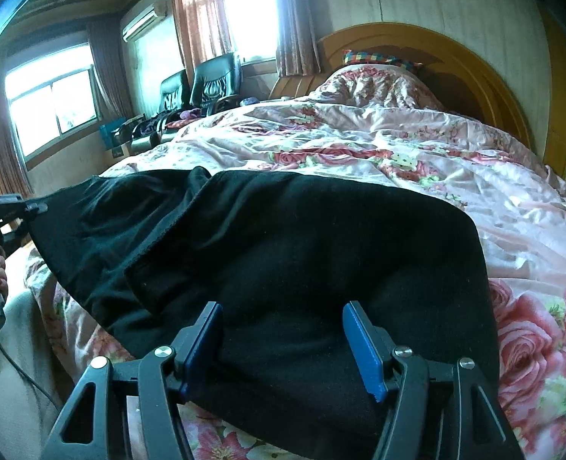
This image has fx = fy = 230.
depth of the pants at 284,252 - 15.6 cm
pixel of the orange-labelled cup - no orange-labelled cup visible
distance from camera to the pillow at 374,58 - 115.9 cm
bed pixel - 436,130
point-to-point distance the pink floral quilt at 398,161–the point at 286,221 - 29.3 cm
